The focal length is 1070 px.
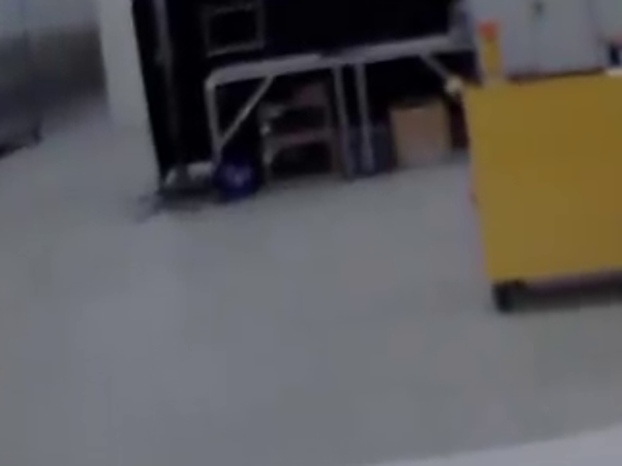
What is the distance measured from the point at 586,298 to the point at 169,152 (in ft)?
11.947

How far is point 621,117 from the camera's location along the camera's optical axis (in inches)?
152.26

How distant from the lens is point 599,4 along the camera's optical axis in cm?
627.2

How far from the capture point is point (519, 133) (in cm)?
394.3

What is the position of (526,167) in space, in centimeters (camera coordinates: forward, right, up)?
(396.8, 81.8, 24.6)

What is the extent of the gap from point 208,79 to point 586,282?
3.397 meters

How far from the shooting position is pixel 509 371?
354.0 centimetres

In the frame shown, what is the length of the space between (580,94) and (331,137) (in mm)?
3273

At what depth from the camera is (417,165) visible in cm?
700.9

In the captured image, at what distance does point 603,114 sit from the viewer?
3874 millimetres

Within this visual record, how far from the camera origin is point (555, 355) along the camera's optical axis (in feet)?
11.836

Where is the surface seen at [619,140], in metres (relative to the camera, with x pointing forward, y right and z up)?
(3.888, 1.166, 0.347)

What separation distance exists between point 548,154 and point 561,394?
1046mm

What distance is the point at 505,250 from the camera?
4.055 m

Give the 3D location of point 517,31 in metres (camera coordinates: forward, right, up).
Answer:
(6.393, 1.271, 1.246)

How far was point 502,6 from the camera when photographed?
637.7cm
